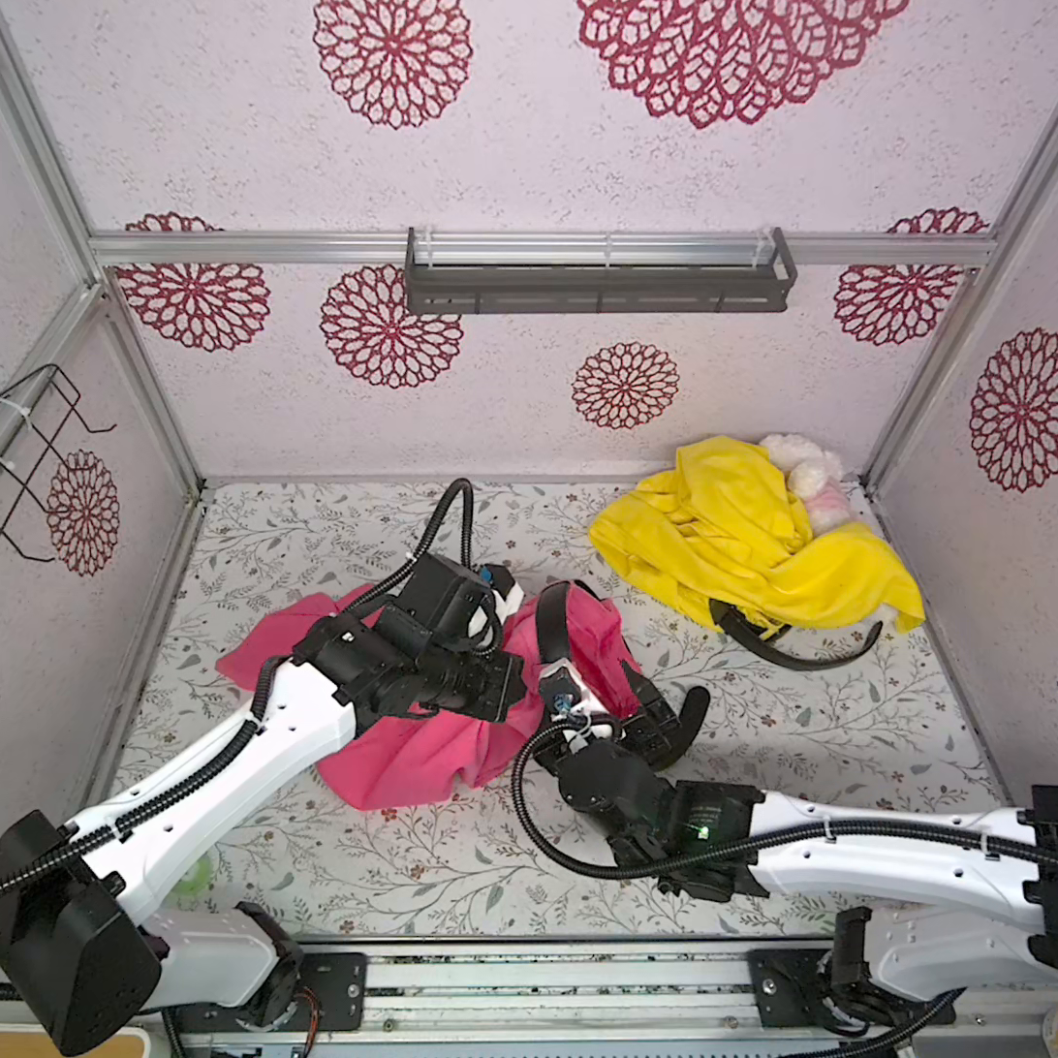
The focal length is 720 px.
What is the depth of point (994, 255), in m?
0.943
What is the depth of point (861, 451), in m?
1.239
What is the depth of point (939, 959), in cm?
56.8
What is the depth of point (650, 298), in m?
0.904
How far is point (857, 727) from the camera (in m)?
0.950
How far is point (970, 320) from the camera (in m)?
1.011
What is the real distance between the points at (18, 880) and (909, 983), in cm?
67.0
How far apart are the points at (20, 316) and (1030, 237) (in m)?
1.238
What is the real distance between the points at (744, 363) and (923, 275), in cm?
25.6
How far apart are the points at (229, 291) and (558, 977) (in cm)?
95.9
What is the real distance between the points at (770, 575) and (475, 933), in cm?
58.7
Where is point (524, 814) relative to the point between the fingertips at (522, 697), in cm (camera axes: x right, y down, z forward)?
-0.2, 7.4, -13.6
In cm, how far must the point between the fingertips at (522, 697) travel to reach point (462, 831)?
22.0
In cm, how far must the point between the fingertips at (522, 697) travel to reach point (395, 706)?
23.2
